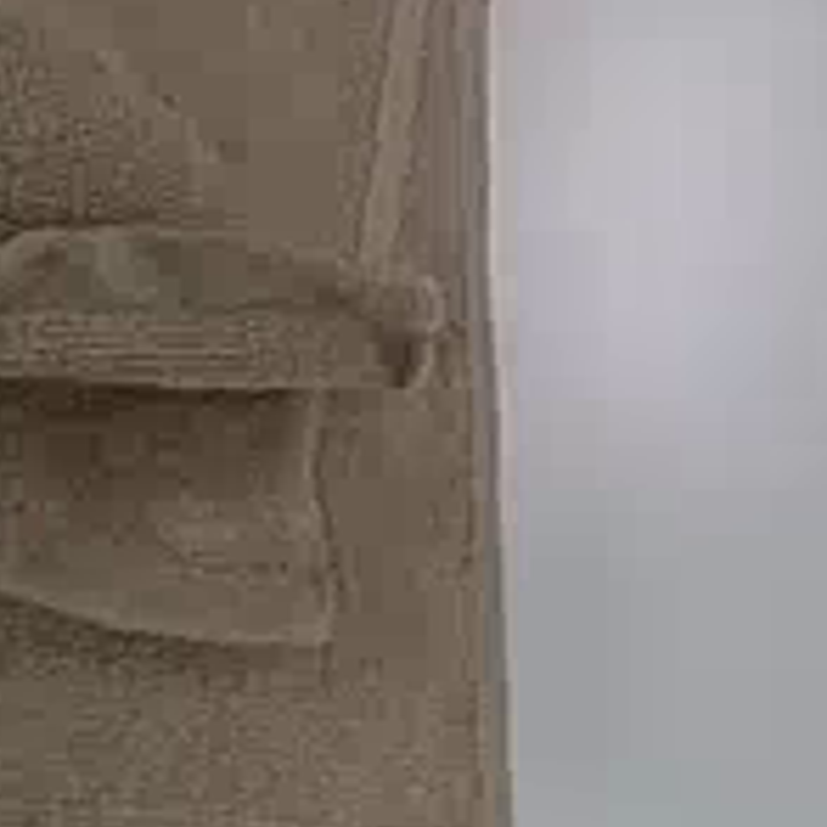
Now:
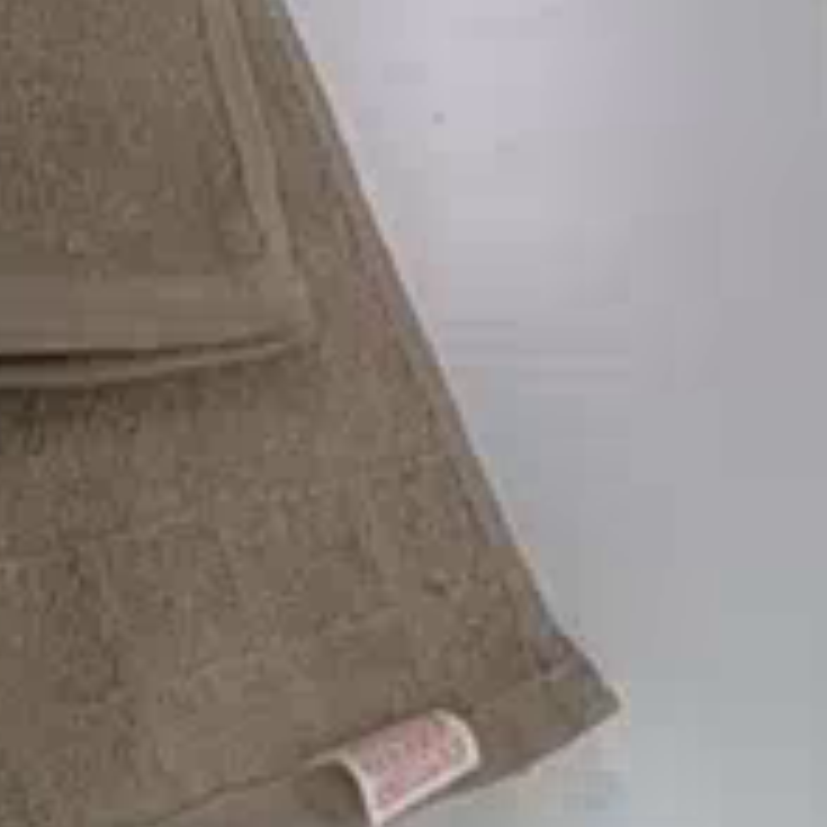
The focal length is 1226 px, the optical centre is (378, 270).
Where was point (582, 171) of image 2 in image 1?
out of view
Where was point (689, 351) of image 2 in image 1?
out of view
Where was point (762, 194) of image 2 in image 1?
out of view
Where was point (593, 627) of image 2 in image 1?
out of view
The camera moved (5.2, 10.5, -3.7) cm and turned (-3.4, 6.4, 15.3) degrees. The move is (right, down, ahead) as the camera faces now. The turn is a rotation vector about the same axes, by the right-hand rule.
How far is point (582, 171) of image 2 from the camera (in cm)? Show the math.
Same point in image 1: out of view, so can't triangulate
Estimated depth: about 35.9 cm
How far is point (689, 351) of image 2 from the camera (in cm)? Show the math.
Same point in image 1: out of view, so can't triangulate
Estimated depth: about 34.6 cm
